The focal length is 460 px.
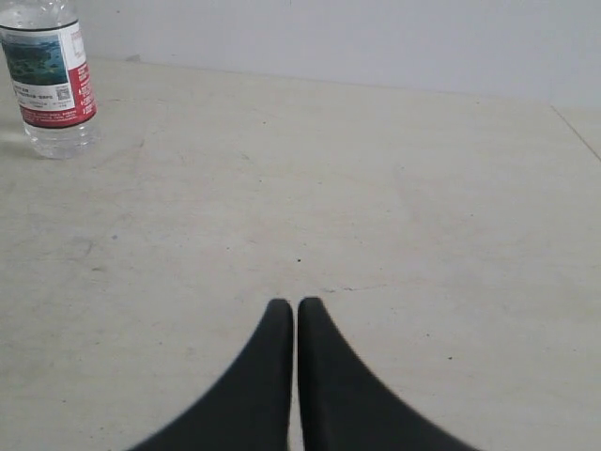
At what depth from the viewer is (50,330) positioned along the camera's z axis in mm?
301

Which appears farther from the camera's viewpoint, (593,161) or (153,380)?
(593,161)

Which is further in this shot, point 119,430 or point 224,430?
point 119,430

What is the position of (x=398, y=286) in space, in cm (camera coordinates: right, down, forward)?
(7.8, 6.2, 36.1)

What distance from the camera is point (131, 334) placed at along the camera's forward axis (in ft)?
1.00

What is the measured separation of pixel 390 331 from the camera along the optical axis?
0.33 metres

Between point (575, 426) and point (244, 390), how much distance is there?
11.45 inches

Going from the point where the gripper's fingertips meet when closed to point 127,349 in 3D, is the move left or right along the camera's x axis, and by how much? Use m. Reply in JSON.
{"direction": "left", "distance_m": 0.108}

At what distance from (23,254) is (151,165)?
146 mm

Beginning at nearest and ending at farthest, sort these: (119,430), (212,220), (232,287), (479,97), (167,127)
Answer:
(119,430) → (232,287) → (212,220) → (167,127) → (479,97)

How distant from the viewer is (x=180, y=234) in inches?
15.10

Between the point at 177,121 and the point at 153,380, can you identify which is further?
the point at 177,121

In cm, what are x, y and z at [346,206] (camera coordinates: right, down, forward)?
(4.5, 0.0, 43.7)

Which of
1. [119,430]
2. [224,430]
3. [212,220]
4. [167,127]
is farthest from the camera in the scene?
[167,127]

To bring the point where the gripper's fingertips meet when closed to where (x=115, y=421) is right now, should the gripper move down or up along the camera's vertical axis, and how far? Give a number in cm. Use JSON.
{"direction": "down", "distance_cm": 8.7}

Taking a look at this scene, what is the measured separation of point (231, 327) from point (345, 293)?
0.09 m

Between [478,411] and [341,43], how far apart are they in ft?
1.60

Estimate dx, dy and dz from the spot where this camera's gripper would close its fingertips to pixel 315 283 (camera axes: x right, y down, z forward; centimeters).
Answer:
(1.4, 2.7, 23.4)

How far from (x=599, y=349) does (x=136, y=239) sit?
1.165 ft

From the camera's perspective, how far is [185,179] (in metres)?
0.45

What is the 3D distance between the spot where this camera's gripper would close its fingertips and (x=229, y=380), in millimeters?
43

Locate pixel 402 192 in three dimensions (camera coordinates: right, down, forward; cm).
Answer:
(10.4, -1.4, 46.5)

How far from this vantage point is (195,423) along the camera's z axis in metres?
0.07

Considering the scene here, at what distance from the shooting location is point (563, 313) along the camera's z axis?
0.35 m

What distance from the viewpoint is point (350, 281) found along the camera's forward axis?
36.0 cm

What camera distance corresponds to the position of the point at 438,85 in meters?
0.66

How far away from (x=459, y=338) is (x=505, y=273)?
90 mm
